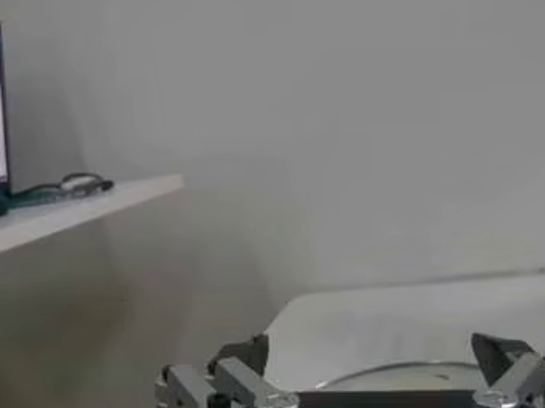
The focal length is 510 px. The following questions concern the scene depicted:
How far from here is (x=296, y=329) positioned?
2.066 feet

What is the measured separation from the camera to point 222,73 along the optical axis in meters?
0.74

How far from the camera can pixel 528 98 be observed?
601mm

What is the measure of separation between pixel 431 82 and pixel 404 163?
110 mm

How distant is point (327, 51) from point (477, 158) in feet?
0.80

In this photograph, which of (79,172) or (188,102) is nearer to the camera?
(188,102)

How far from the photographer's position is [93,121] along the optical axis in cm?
83.0

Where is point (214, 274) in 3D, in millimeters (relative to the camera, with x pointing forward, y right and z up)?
(808, -87, -110)

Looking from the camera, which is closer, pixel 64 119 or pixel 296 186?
pixel 296 186

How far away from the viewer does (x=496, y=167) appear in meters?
0.63

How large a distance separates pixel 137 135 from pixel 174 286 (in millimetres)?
242

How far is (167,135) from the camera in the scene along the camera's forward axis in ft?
2.59

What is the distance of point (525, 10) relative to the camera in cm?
58.3

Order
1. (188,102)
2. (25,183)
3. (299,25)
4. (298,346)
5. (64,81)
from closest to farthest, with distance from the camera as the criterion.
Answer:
(298,346) → (299,25) → (188,102) → (64,81) → (25,183)

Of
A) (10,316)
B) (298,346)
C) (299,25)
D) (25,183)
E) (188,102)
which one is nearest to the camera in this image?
(298,346)

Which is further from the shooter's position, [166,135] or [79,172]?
[79,172]

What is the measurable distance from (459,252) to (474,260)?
2.4cm

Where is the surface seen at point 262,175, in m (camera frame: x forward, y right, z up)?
(0.748, -0.012, 0.041)

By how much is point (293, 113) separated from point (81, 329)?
53.7 cm

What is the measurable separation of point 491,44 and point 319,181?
287 mm

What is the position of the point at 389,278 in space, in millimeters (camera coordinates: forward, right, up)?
(711, 168, -108)

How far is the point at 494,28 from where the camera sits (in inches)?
23.60

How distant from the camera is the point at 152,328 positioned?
86.9 centimetres
